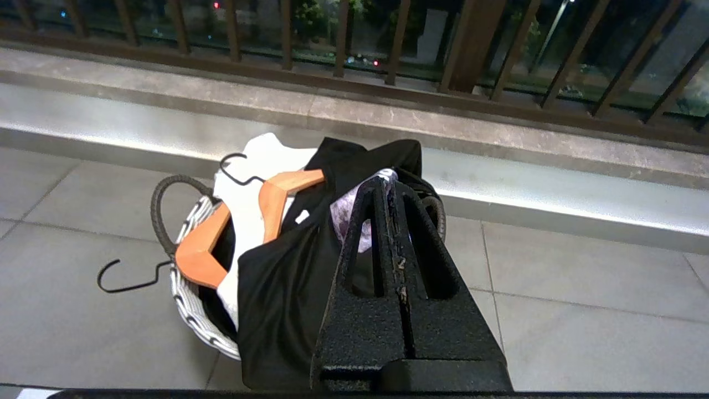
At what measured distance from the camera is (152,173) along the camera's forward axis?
3.369 ft

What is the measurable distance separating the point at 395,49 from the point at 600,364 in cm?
82.3

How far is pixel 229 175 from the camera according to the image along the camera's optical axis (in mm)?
571

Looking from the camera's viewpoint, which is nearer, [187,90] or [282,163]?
[282,163]

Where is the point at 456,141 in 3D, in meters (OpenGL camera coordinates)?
(0.231, 0.138, -0.842)

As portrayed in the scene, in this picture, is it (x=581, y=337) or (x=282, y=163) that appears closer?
(x=282, y=163)

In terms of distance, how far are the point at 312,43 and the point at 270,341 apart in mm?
700

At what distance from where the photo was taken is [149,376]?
26.61 inches

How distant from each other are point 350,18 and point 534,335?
82.0cm

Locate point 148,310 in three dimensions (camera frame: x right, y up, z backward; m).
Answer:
(-0.444, -0.234, -0.760)

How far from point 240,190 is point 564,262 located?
85.1 cm

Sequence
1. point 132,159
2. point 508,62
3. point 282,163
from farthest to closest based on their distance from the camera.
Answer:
point 132,159 > point 508,62 > point 282,163

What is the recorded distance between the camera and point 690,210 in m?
0.94

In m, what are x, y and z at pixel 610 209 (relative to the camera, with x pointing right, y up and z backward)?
(0.679, -0.027, -0.963)

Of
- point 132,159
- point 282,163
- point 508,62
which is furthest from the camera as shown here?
point 132,159

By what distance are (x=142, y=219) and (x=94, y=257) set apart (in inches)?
5.27

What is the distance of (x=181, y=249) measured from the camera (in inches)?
19.06

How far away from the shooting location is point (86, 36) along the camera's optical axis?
86.2 cm

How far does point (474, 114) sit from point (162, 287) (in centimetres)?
83.3

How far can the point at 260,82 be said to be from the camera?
887mm

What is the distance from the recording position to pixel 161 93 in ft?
2.76

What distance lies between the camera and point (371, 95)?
0.88 meters
